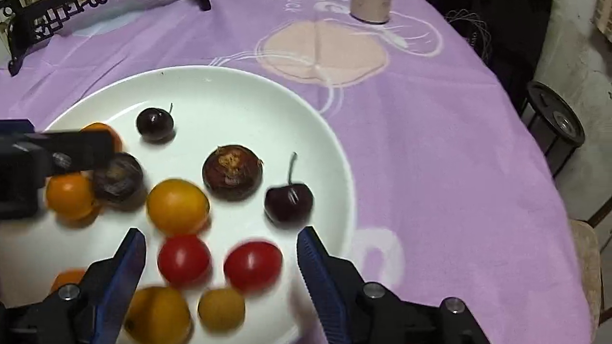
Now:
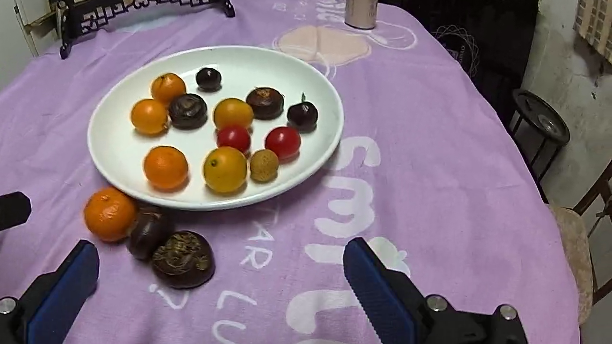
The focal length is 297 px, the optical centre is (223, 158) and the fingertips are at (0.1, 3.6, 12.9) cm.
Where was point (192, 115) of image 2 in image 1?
[120, 194]
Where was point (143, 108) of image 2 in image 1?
[61, 186]
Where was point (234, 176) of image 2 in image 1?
[169, 340]
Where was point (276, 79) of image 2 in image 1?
[254, 121]
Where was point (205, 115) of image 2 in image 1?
[143, 193]
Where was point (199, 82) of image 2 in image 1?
[140, 130]
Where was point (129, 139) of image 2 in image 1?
[52, 224]
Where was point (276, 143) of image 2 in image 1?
[241, 273]
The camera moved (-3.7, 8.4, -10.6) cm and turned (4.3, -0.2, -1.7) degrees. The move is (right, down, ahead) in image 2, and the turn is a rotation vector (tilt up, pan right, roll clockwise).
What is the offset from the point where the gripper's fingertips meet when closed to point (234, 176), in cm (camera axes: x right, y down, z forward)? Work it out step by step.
Same point in image 1: (169, 340)
Lens distortion: too large to triangulate
Depth by eye ~ 22.2 cm
Right of the camera = (x - centre x) * depth / focal length = (234 - 223) * 22.2 / 297 = 0.8 cm
Down from the camera = (y - centre y) * depth / focal length = (176 - 158) * 22.2 / 297 = 1.3 cm
From the fingertips = (right, down, depth) - fingertips = (0.8, 1.3, 22.2) - (0.1, 3.6, 12.9) = (0.7, -2.3, 9.3) cm
Is that point where the fingertips would close? no
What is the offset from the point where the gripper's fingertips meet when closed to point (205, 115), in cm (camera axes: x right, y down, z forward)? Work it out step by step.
Same point in image 1: (143, 193)
Lens distortion: small
Without the rotation = (143, 193) rotated by (-4.3, 0.2, 1.7) degrees = (142, 213)
Parallax in y = 213 - 115 = 98 px
Pixels from centre = 213 - 158 = 55 px
Depth = (focal length * move down - pixels from centre * move ahead) / parallax = (297 * 8.4 - 55 * (-10.6)) / 98 = (2494.8 - (-583)) / 98 = 3077.8 / 98 = 31.4 cm
Right of the camera = (x - centre x) * depth / focal length = (205 - 223) * 31.4 / 297 = -1.9 cm
Down from the camera = (y - centre y) * depth / focal length = (115 - 158) * 31.4 / 297 = -4.5 cm
From the fingertips = (right, down, depth) - fingertips = (-1.9, -4.5, 31.4) - (0.1, 3.6, 12.9) = (-2.0, -8.1, 18.5) cm
Is that point where the fingertips would close? no
